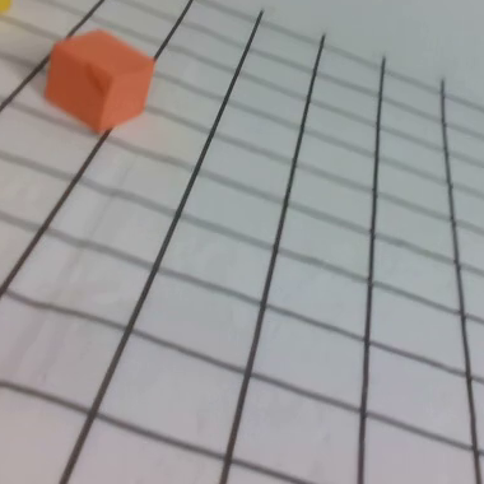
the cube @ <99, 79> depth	31.5cm
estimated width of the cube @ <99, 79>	4.5cm
